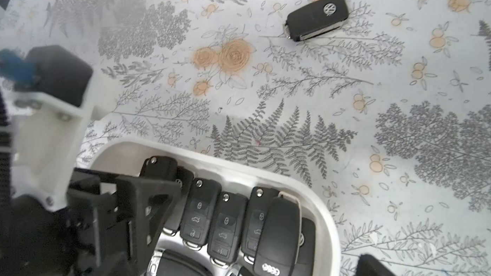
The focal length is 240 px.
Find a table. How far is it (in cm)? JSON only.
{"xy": [454, 67], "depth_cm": 22.8}
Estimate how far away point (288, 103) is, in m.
0.266
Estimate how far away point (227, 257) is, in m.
0.234
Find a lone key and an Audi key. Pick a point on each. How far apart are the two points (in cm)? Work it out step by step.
Lone key: at (316, 16), depth ~ 25.9 cm
Audi key: at (275, 243), depth ~ 20.6 cm
Gap in the image plane ~ 21.5 cm
Depth gap = 25.9 - 20.6 = 5.3 cm
Distance = sqrt(gap in the image plane**2 + depth gap**2) = sqrt(21.5**2 + 5.3**2) = 22.1 cm
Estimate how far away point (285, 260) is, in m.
0.201
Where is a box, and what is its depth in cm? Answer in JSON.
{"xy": [333, 250], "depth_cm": 16.8}
